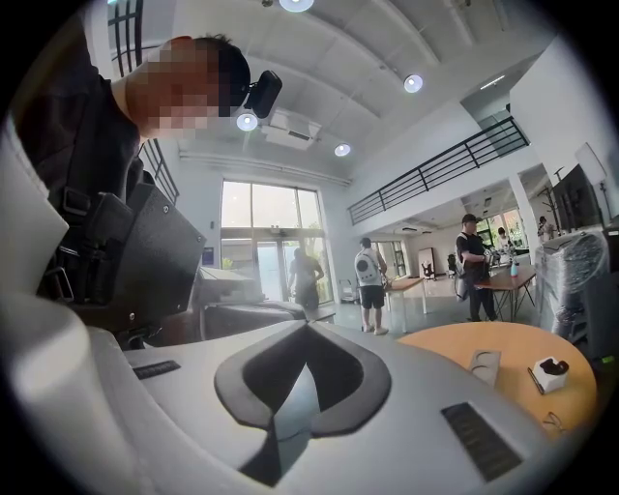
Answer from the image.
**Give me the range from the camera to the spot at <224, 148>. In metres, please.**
Around 4.46 m.

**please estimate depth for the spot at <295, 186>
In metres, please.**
It's 6.40 m away.

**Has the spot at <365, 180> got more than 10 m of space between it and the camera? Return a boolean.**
false

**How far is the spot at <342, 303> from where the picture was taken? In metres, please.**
Roughly 5.85 m.

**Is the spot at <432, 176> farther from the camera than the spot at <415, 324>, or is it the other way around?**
I'd go with the spot at <432, 176>.

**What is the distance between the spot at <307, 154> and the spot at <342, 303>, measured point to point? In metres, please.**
Around 6.91 m.

